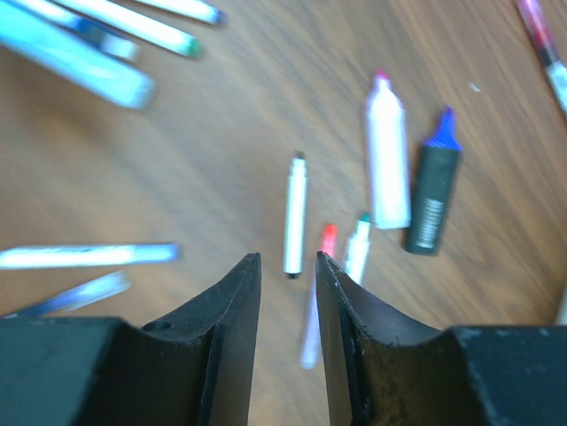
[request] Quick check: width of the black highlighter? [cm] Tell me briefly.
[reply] The physical width of the black highlighter comes out to 2.4 centimetres.
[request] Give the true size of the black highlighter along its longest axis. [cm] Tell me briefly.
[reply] The overall length of the black highlighter works out to 9.8 centimetres.
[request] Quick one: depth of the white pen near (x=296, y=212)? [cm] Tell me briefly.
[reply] From the lens, the white pen near (x=296, y=212) is about 24.0 centimetres away.
